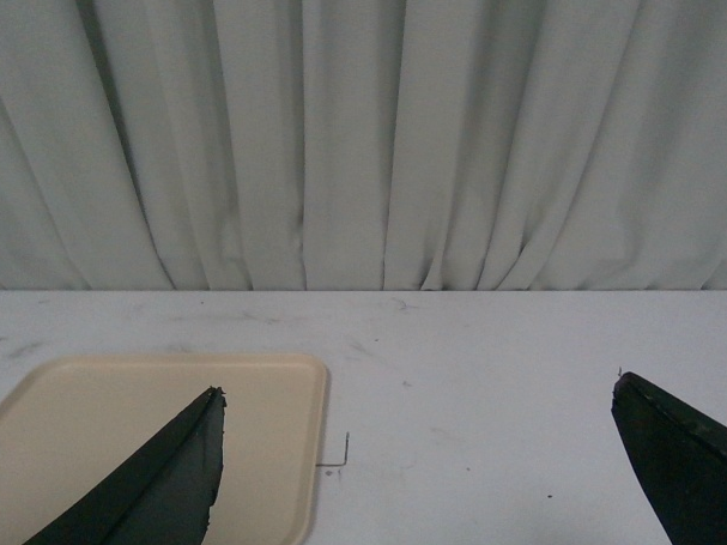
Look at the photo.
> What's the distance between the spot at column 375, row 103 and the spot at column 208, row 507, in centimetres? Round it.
Around 46 centimetres, point to point.
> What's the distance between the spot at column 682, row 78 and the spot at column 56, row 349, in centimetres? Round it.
Around 72 centimetres, point to point.
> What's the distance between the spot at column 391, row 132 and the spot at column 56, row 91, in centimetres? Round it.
Around 34 centimetres, point to point.
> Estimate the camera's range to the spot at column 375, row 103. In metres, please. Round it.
Estimated at 0.49 metres.
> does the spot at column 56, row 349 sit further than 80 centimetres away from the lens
no
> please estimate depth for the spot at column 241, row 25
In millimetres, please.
Maybe 434 millimetres.
